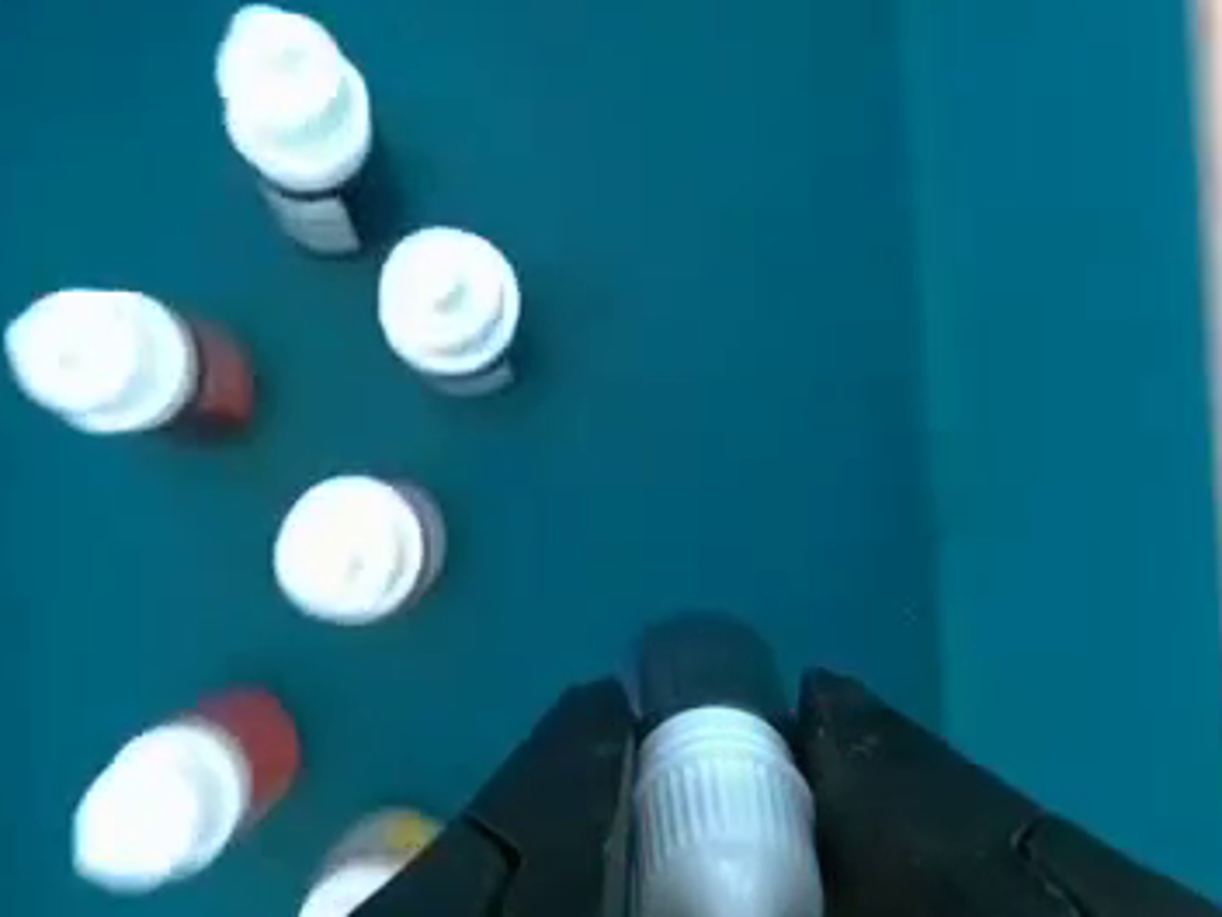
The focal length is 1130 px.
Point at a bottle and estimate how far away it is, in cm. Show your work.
Position in the image: (453, 307)
Edge pixels: (449, 230), (449, 390)
Size in pixels = 390 - 230 = 160 px
Physical size ≈ 2.1 cm
Depth = focal length * physical size / size in pixels = 1130 * 2.1 / 160 = 14.8 cm
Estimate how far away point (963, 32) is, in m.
0.184
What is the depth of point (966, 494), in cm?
18.2
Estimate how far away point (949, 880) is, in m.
0.067
